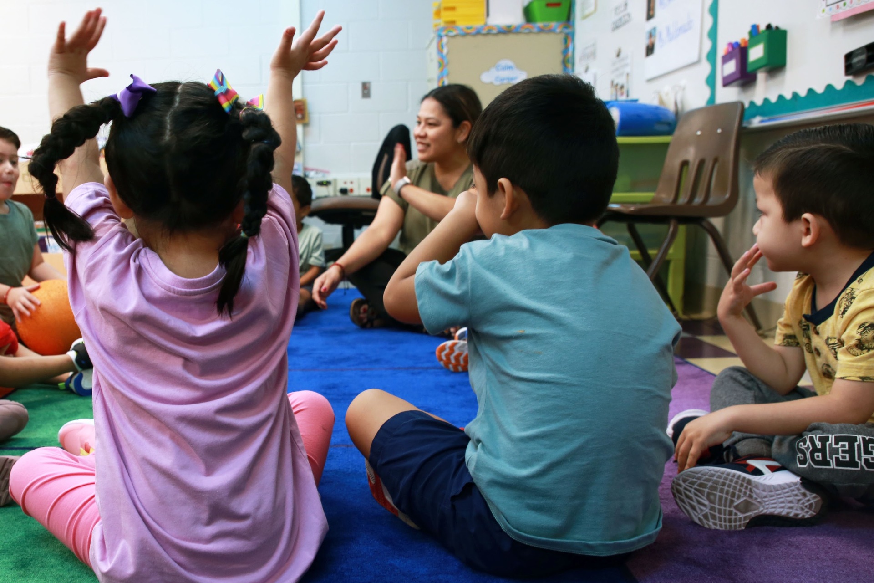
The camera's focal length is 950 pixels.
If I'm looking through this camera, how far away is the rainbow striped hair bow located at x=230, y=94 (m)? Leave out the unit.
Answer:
1.13
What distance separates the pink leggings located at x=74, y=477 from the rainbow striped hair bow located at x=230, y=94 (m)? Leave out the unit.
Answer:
0.55
